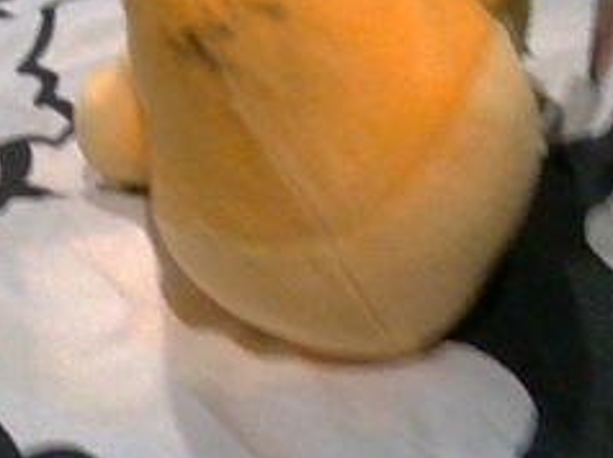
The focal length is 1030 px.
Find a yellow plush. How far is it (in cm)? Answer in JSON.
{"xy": [315, 101], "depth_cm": 21.6}
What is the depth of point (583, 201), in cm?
30.9
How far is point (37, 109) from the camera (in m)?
0.46
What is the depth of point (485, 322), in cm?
25.5
